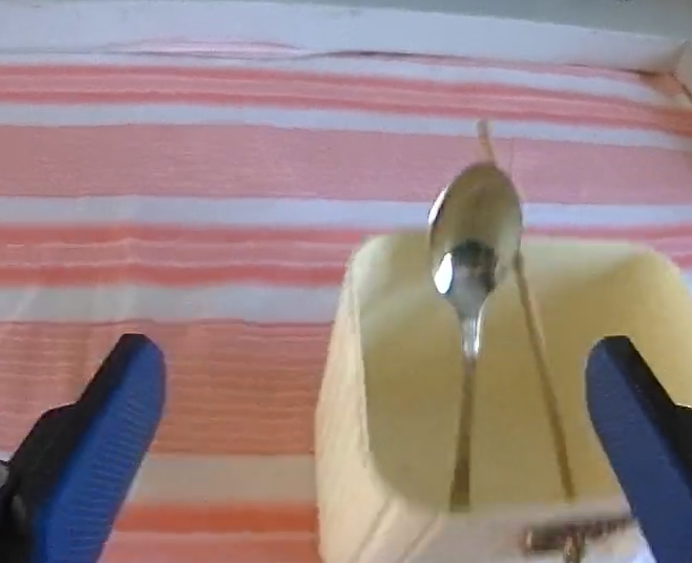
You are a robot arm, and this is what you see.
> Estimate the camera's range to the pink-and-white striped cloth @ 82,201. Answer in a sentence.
The pink-and-white striped cloth @ 82,201 sits 16.2 inches from the camera.
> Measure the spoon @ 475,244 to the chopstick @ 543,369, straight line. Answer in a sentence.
The Euclidean distance from the spoon @ 475,244 to the chopstick @ 543,369 measures 4.1 inches.
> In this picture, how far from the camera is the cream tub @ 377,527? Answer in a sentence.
In camera coordinates, the cream tub @ 377,527 has a depth of 8.4 inches.
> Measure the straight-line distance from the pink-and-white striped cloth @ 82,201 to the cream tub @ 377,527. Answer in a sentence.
The pink-and-white striped cloth @ 82,201 and the cream tub @ 377,527 are 12.1 inches apart.
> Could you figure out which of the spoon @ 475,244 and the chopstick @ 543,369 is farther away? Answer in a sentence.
From the camera's viewpoint, the farther of the spoon @ 475,244 and the chopstick @ 543,369 is the chopstick.
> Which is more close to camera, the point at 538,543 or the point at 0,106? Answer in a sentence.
Comparing the point at 538,543 and the point at 0,106, the smaller distance from the camera belongs to the point at 538,543.
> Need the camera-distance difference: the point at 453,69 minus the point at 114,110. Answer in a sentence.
The distance from the camera to the point at 453,69 minus the distance to the point at 114,110 comes out to 4.8 inches.
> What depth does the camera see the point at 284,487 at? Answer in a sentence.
The scene depth at the point at 284,487 is 12.4 inches.
